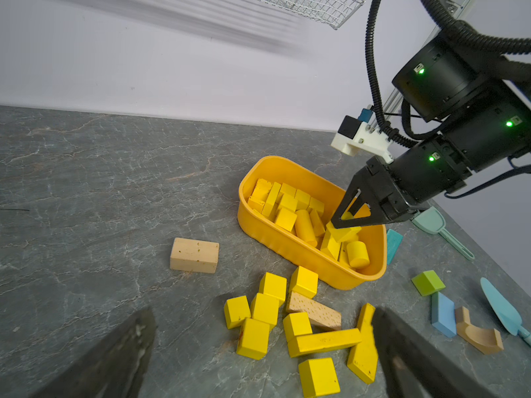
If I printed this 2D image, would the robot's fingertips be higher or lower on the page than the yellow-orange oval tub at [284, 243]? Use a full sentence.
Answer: In the 2D image, the robot's fingertips appear lower than the yellow-orange oval tub at [284, 243].
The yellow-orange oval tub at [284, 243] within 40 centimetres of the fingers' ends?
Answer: yes
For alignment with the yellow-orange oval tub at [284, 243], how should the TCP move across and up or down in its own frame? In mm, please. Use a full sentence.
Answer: To center the yellow-orange oval tub at [284, 243] on the tool axis, the gripper moves 40 millimetres right and 119 millimetres down.
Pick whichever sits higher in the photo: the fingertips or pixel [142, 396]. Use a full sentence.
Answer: In the photo, the fingertips appear higher than pixel [142, 396].
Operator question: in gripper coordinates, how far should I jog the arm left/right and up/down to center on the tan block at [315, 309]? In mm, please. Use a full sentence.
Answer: To line the gripper up with the tan block at [315, 309] in its own frame, it should move 80 millimetres right and 181 millimetres down.
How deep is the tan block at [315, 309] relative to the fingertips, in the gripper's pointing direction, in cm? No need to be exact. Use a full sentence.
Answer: Projected onto the approach axis, the distance from the fingertips to the tan block at [315, 309] comes to 15 centimetres.
